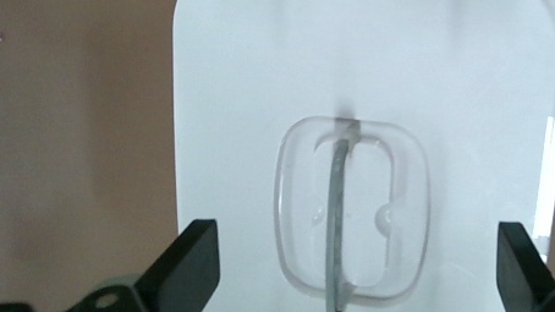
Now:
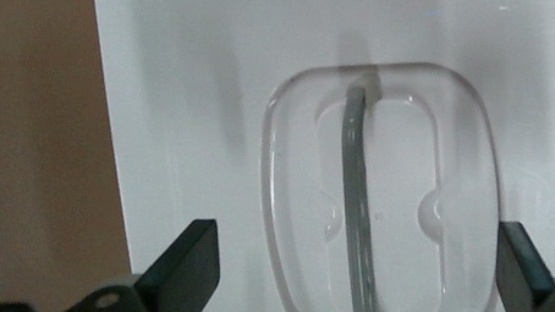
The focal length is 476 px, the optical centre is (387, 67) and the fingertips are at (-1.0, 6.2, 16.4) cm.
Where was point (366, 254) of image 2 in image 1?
[338, 241]
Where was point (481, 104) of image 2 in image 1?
[424, 154]
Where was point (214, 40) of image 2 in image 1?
[251, 90]
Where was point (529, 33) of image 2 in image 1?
[459, 115]
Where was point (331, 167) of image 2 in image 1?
[322, 180]
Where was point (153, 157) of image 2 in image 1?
[201, 161]
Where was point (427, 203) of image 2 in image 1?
[381, 211]
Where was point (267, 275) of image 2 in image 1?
[271, 245]
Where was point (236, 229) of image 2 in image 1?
[254, 214]
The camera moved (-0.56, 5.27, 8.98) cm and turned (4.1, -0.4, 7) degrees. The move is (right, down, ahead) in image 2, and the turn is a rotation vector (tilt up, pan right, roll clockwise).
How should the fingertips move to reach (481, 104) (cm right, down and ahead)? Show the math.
Match in image 1: (424, 154)
Lens distortion: small
Without the rotation = (424, 154) rotated by (-4.1, 0.4, -7) degrees = (441, 184)
Shift in y = 184 - 104 = 80 px
Pixels from centre = 184 - 67 = 117 px
Depth = (focal length * move down - pixels from centre * move ahead) / shift = (476 * 5.27 - 117 * 8.98) / 80 = (2508.52 - 1050.66) / 80 = 1457.86 / 80 = 18.2 cm
Right of the camera = (x - centre x) * depth / focal length = (481 - 387) * 18.2 / 476 = 3.6 cm
Down from the camera = (y - centre y) * depth / focal length = (104 - 67) * 18.2 / 476 = 1.4 cm
Offset = (right, down, depth) - fingertips = (3.6, 1.4, 18.2) - (-1.0, 6.2, 16.4) = (4.6, -4.8, 1.8) cm
Between the fingers? no
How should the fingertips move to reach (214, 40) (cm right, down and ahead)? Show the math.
Match in image 1: (251, 90)
Lens distortion: small
Without the rotation = (251, 90) rotated by (-4.1, 0.4, -7) degrees = (260, 140)
Shift in y = 140 - 40 = 100 px
Pixels from centre = 140 - 67 = 73 px
Depth = (focal length * move down - pixels from centre * move ahead) / shift = (476 * 5.27 - 73 * 8.98) / 100 = (2508.52 - 655.54) / 100 = 1852.98 / 100 = 18.5 cm
Right of the camera = (x - centre x) * depth / focal length = (214 - 387) * 18.5 / 476 = -6.7 cm
Down from the camera = (y - centre y) * depth / focal length = (40 - 67) * 18.5 / 476 = -1.0 cm
Offset = (right, down, depth) - fingertips = (-6.7, -1.0, 18.5) - (-1.0, 6.2, 16.4) = (-5.7, -7.2, 2.1) cm
Between the fingers? no
